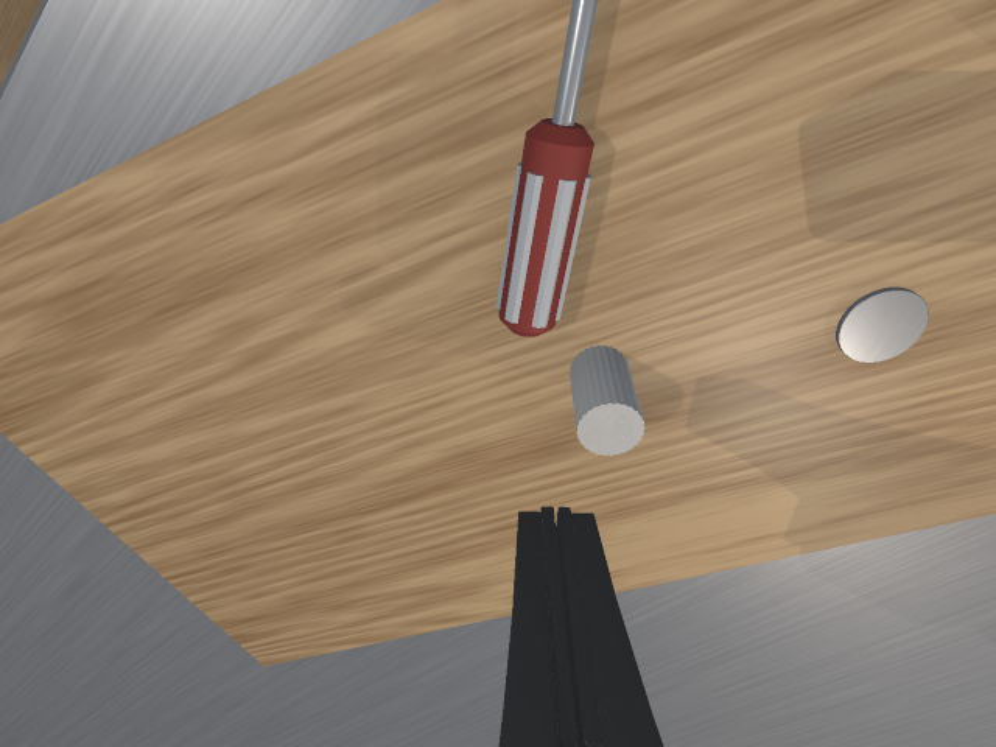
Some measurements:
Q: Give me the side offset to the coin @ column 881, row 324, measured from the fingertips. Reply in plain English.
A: Roughly 9.6 centimeters to the right for the coin @ column 881, row 324.
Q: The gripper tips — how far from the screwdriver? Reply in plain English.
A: Estimated at 7.5 centimeters.
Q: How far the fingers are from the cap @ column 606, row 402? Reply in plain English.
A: About 5.7 centimeters.
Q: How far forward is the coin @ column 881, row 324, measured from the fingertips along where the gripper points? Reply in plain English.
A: Close to 7.6 centimeters.
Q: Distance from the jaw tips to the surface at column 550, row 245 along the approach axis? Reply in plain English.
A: 6.3 centimeters.
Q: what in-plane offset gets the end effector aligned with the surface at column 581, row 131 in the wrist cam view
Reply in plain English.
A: Shift 0.8 centimeters to the right and 5.3 centimeters up.
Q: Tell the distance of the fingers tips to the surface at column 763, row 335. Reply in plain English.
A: Around 10.3 centimeters to the surface at column 763, row 335.
